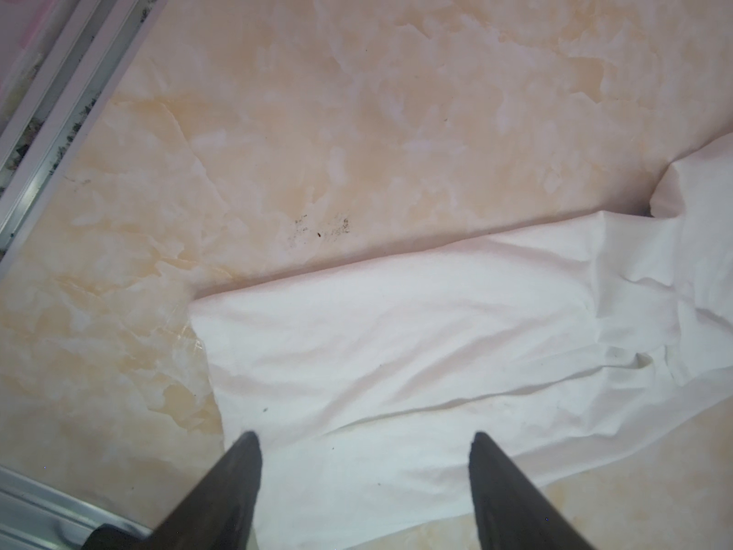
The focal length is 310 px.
Need to know how much deeper pixel [730, 271] is than pixel [413, 117]. Use mm. Answer in JSON.
Answer: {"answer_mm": 75}
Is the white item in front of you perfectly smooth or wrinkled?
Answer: Wrinkled
What distance separates pixel [493, 529] from the spot seen at [409, 334]? Use mm. Answer in JSON.
Answer: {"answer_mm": 178}
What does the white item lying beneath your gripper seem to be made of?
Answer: Fabric
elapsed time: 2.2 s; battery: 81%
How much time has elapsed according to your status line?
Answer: The elapsed time is 2.2 s.
What is the distance between pixel [28, 341] and pixel [730, 271], measured point to point? Use mm. Answer in JSON.
Answer: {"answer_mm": 599}
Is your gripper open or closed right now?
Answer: Open
